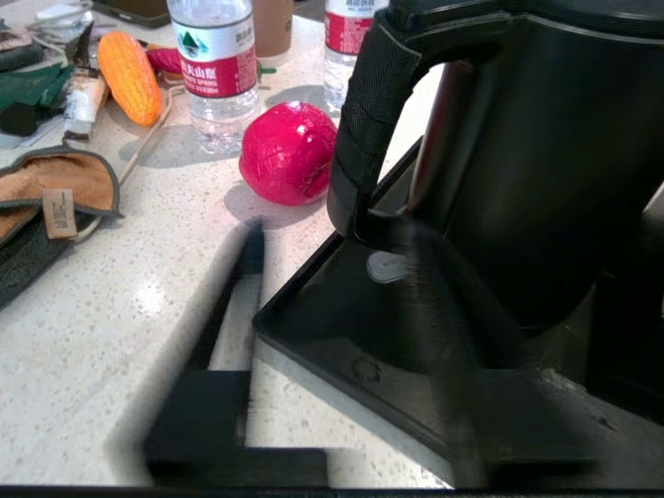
From the viewpoint of this photo, the spot at pixel (644, 382) is 26.4cm away.
The distance from the spot at pixel (637, 157) to the spot at pixel (644, 382) is 13.8cm.
For the spot at pixel (543, 87) versus the spot at pixel (106, 351), the deeper object is the spot at pixel (106, 351).
Seen from the camera, the spot at pixel (277, 214) lies at a depth of 36.2cm.
The distance separating the spot at pixel (626, 194) and the spot at pixel (106, 351) is roughly 29.7cm.
Measured from the camera, the spot at pixel (494, 216) is 23.6cm away.
Measured from the camera, the spot at pixel (626, 194) is 21.8cm away.
